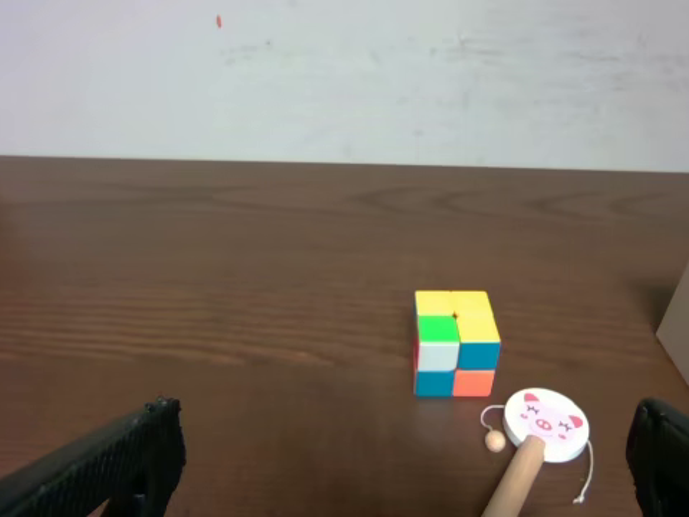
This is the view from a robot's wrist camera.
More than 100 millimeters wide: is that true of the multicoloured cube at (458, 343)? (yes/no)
no

